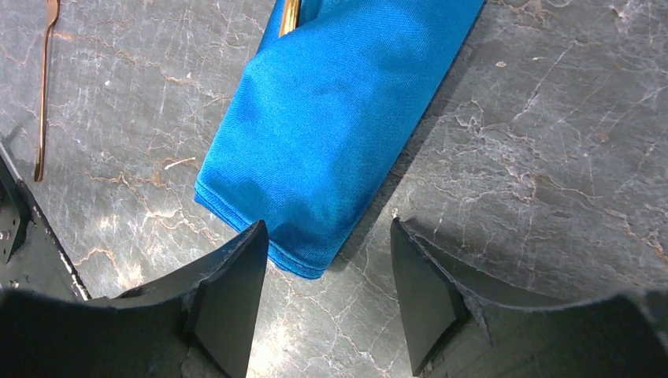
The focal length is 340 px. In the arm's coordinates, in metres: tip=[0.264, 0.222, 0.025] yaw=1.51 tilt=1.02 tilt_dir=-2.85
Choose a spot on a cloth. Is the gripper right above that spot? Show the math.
Cloth: at (342, 79)
Where the gripper would land: (328, 228)
Error right in the image ~ 0.009 m
Error up in the image ~ 0.063 m
Image right, in the arm's axes = (cos(yaw), sin(yaw)) = (cos(1.51), sin(1.51)) = (0.061, 0.998)
Image up, in the arm's axes = (-sin(yaw), cos(yaw)) = (-0.998, 0.061)
Move = error right * image right + error up * image up = 0.009 * (0.061, 0.998) + 0.063 * (-0.998, 0.061) = (-0.062, 0.013) m
Target = tip + move = (0.264, 0.222) + (-0.062, 0.013) = (0.202, 0.235) m
Length of the move = sqrt((-0.062)**2 + 0.013**2) = 0.063 m
Lined up (within 0.02 m)? 0.063 >= 0.02, so no
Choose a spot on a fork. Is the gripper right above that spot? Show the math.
Fork: at (40, 146)
Where the gripper would land: (328, 228)
Error right in the image ~ -0.352 m
Error up in the image ~ 0.068 m
Image right, in the arm's axes = (cos(yaw), sin(yaw)) = (cos(1.51), sin(1.51)) = (0.061, 0.998)
Image up, in the arm's axes = (-sin(yaw), cos(yaw)) = (-0.998, 0.061)
Move = error right * image right + error up * image up = -0.352 * (0.061, 0.998) + 0.068 * (-0.998, 0.061) = (-0.089, -0.347) m
Target = tip + move = (0.264, 0.222) + (-0.089, -0.347) = (0.175, -0.125) m
Length of the move = sqrt((-0.089)**2 + (-0.347)**2) = 0.358 m
Lined up (within 0.02 m)? 0.358 >= 0.02, so no
